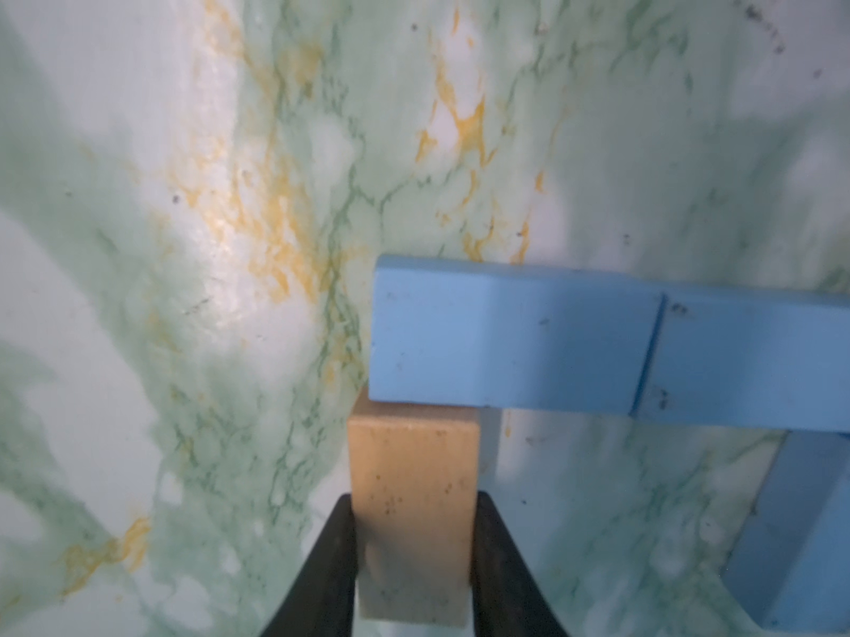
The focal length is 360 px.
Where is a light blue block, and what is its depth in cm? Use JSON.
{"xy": [484, 335], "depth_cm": 7.7}
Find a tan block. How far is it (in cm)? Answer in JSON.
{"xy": [413, 445], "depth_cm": 7.7}
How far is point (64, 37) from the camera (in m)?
0.072
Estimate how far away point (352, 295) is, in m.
0.090
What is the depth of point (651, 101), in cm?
7.9
